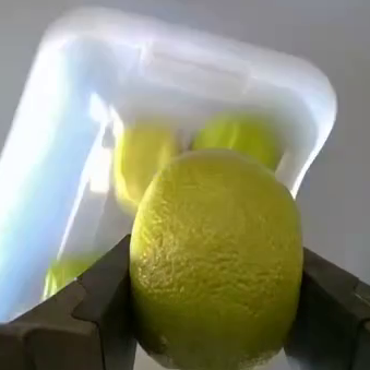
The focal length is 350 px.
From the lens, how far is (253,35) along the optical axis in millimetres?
248

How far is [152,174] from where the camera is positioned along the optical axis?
0.197 m

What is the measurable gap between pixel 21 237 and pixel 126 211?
72 mm

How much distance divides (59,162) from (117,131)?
0.055 metres

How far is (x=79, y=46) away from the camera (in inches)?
6.81

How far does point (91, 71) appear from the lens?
0.630ft

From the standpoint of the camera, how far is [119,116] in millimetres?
253

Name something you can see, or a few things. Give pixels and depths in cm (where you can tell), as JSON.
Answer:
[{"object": "lime", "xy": [216, 263], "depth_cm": 7.4}, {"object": "clear basket", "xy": [41, 175]}]

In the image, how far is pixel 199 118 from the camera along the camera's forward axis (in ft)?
0.809

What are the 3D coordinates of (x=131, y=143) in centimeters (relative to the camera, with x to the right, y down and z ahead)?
(-3.0, -2.3, 20.0)

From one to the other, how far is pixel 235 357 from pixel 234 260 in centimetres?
2.2

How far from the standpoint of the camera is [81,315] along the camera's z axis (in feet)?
0.197

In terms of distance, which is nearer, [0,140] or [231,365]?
[231,365]

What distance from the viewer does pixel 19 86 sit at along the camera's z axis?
265mm

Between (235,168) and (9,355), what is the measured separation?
0.196 ft

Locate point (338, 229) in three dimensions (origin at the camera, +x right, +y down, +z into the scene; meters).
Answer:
(0.101, 0.029, 0.235)

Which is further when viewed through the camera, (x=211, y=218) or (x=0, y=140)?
(x=0, y=140)

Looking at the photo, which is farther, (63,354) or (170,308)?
(170,308)
